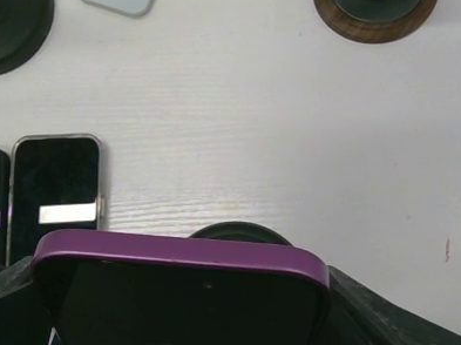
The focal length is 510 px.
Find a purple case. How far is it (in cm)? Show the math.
Location: (69, 243)
Edge pixels: (38, 245), (328, 268)
Apparent span = sqrt((328 - 38)^2 + (268 - 245)^2) = 291 px
Real span ≈ 6.6 cm
Depth = focal length * real span / apparent span = 510 * 6.6 / 291 = 11.6 cm
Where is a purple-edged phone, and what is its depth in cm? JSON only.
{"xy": [190, 316], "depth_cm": 12.5}
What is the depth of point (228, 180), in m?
0.39
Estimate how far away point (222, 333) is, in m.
0.13
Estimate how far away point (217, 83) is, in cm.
39.7
